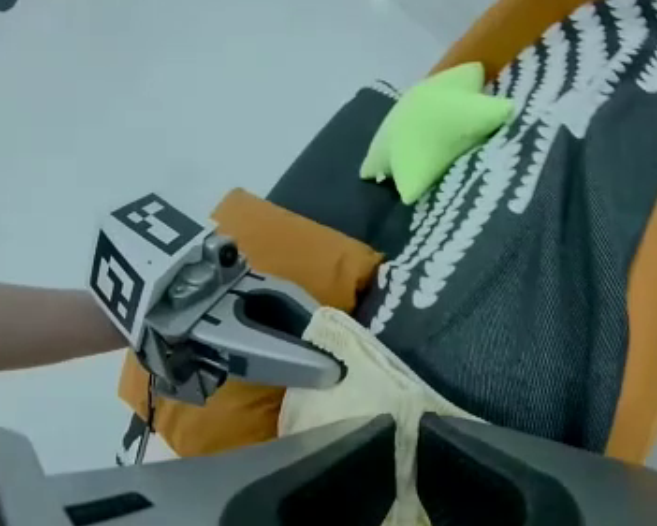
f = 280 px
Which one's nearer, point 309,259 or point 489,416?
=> Point 489,416
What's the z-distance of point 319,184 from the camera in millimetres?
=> Approximately 677 millimeters
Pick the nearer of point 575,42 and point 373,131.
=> Point 575,42
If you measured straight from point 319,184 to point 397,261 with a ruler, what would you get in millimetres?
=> Approximately 343 millimeters
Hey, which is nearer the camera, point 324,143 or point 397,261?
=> Point 397,261
